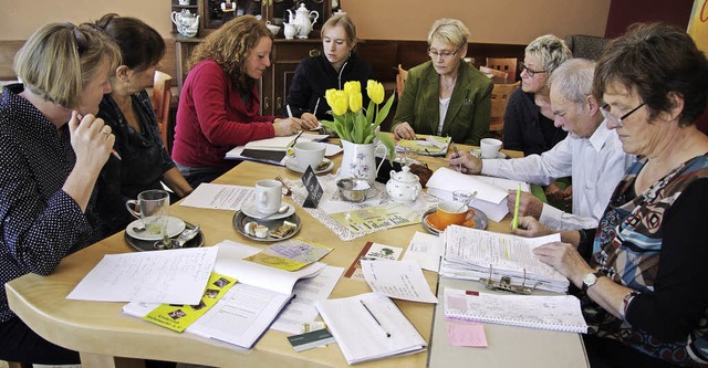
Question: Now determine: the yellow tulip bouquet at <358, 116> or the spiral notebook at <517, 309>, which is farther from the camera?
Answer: the yellow tulip bouquet

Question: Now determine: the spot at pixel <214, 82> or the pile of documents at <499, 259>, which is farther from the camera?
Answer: the spot at pixel <214, 82>

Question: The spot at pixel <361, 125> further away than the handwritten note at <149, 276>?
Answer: yes

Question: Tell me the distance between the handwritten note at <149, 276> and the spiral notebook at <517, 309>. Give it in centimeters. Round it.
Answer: 72 cm

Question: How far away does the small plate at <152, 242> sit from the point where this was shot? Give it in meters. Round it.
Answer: 1.55 m

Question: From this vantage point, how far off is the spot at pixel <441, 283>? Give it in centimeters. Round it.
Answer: 148 cm

